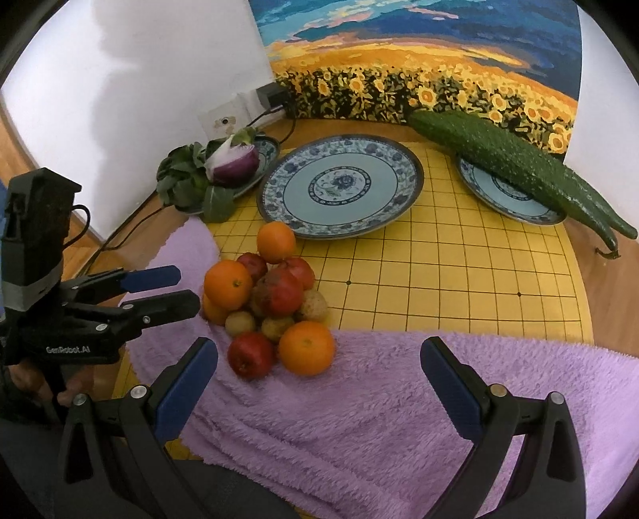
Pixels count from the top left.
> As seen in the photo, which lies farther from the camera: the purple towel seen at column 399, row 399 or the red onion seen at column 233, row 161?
red onion
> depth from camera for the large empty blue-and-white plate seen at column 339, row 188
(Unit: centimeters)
25
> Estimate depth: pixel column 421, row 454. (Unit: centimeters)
10
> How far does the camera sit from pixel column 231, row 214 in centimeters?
28
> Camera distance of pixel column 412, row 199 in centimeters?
20
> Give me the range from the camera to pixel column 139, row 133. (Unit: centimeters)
31
